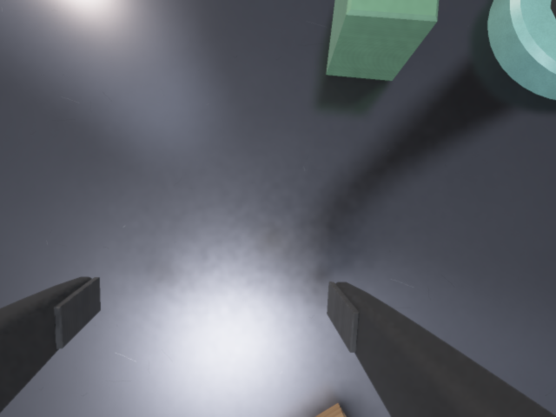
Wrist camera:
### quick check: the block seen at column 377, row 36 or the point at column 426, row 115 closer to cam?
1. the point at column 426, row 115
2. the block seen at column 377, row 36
2.

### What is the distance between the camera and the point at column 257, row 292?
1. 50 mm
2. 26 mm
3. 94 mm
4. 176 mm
4.

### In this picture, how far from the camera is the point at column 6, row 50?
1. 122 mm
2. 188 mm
2.

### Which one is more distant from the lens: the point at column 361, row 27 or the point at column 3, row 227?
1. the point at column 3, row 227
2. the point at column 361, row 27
1.

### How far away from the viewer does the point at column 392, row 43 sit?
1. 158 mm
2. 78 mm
1.

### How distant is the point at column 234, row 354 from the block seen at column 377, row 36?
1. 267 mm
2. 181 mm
2.

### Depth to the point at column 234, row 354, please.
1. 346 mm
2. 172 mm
2.

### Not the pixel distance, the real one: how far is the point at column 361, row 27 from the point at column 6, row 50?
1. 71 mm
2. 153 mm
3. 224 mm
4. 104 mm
3.

